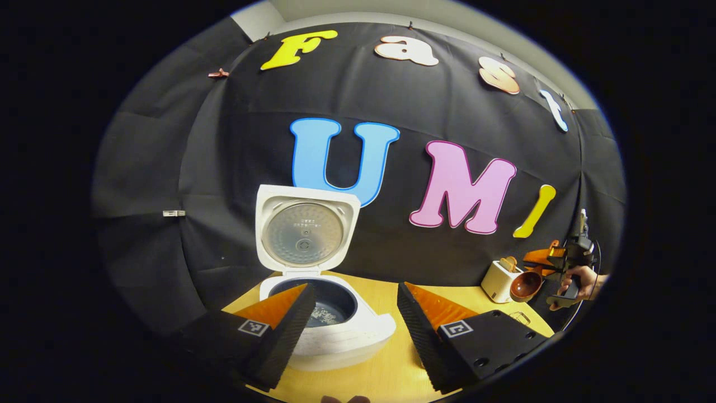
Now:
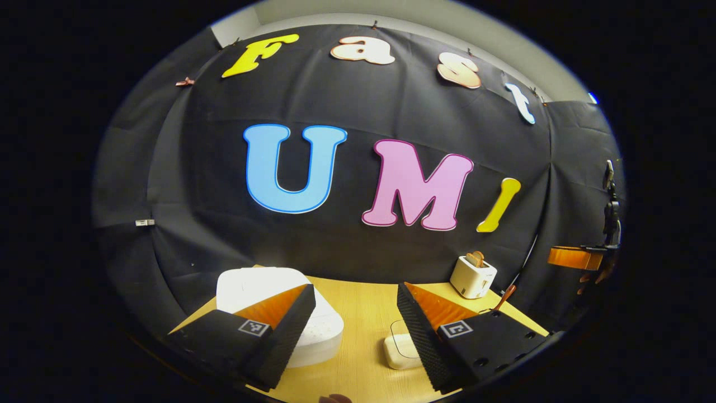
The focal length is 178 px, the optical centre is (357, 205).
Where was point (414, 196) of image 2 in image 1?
[461, 199]
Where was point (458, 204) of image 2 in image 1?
[500, 208]
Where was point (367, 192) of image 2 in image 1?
[417, 193]
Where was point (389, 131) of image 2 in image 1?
[439, 132]
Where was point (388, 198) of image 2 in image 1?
[436, 199]
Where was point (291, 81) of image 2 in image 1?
[338, 77]
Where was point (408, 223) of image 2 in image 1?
[453, 225]
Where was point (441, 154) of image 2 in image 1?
[487, 158]
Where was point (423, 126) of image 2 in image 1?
[470, 129]
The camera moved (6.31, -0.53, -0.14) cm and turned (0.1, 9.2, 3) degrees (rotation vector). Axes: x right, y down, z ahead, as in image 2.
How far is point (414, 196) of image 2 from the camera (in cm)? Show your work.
Match in image 1: (461, 199)
Lens distortion: too large to triangulate
Estimated depth: about 54.0 cm
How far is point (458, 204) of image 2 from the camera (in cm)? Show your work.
Match in image 1: (500, 208)
Lens distortion: too large to triangulate
Estimated depth: about 55.1 cm
